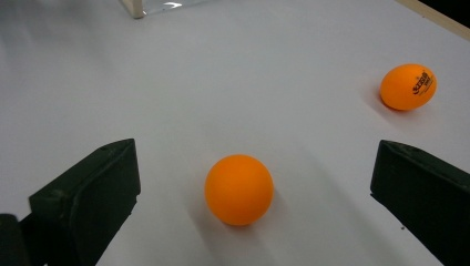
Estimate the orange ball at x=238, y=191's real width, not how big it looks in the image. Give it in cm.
3.7
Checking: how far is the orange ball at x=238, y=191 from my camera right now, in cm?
12.4
